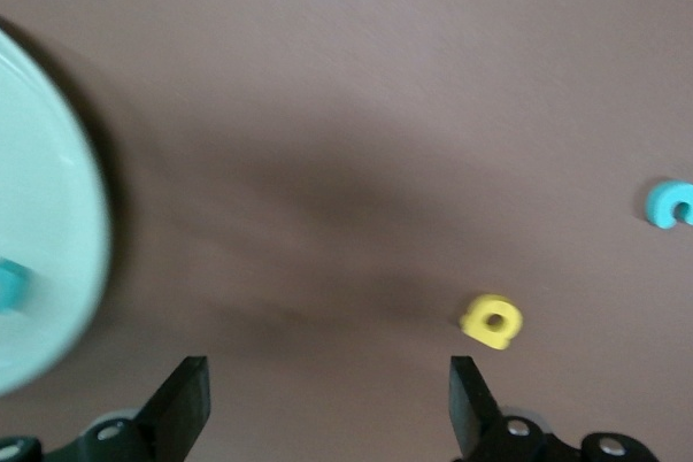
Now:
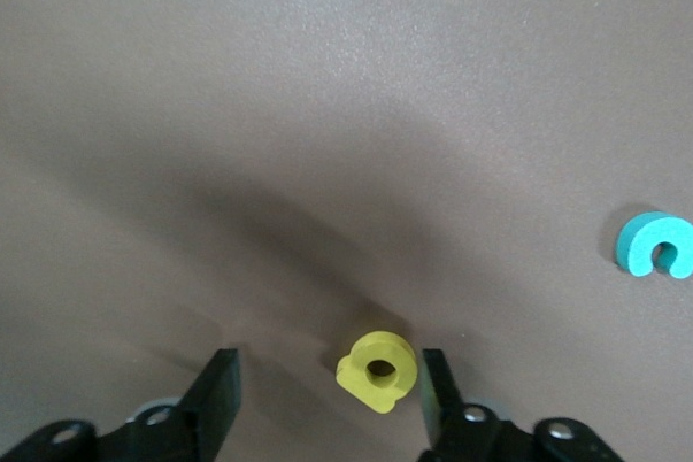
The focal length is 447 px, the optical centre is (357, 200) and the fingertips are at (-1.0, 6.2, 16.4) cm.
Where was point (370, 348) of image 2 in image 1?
[483, 306]
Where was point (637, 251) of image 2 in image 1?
[661, 210]
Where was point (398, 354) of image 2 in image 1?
[505, 309]
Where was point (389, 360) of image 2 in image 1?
[499, 313]
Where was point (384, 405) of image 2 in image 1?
[499, 343]
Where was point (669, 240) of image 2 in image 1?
[684, 200]
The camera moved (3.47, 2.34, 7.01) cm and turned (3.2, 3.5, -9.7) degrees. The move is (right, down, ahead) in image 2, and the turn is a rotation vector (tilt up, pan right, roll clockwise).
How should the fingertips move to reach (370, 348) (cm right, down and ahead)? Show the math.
Same point in image 1: (483, 306)
Lens distortion: small
Without the rotation = (483, 306) rotated by (-3.2, -3.5, 9.7) degrees = (434, 349)
Shift in x = 434 − 370 = 64 px
Pixels from centre = 434 − 357 = 77 px
Depth = (focal length × move right − pixels from centre × move ahead) / shift = (447 × 3.47 − 77 × 7.01) / 64 = (1551.09 − 539.77) / 64 = 1011.32 / 64 = 15.8 cm
Right of the camera = (x − centre x) × depth / focal length = (370 − 357) × 15.8 / 447 = 0.5 cm
Down from the camera = (y − centre y) × depth / focal length = (348 − 200) × 15.8 / 447 = 5.2 cm
Offset = (right, down, depth) − fingertips = (0.5, 5.2, 15.8) − (-1.0, 6.2, 16.4) = (1.5, -1.0, -0.6) cm
If I closed now, would that point be between the fingertips? yes
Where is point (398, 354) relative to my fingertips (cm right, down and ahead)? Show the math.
Same point in image 1: (505, 309)
Lens distortion: small
Without the rotation = (505, 309) rotated by (-3.2, -3.5, 9.7) degrees = (455, 355)
Shift in x = 455 − 398 = 57 px
Pixels from centre = 455 − 357 = 98 px
Depth = (focal length × move right − pixels from centre × move ahead) / shift = (447 × 3.47 − 98 × 7.01) / 57 = (1551.09 − 686.98) / 57 = 864.11 / 57 = 15.2 cm
Right of the camera = (x − centre x) × depth / focal length = (398 − 357) × 15.2 / 447 = 1.4 cm
Down from the camera = (y − centre y) × depth / focal length = (354 − 200) × 15.2 / 447 = 5.2 cm
Offset = (right, down, depth) − fingertips = (1.4, 5.2, 15.2) − (-1.0, 6.2, 16.4) = (2.4, -1.0, -1.2) cm
If I closed now, would that point be between the fingertips? maybe
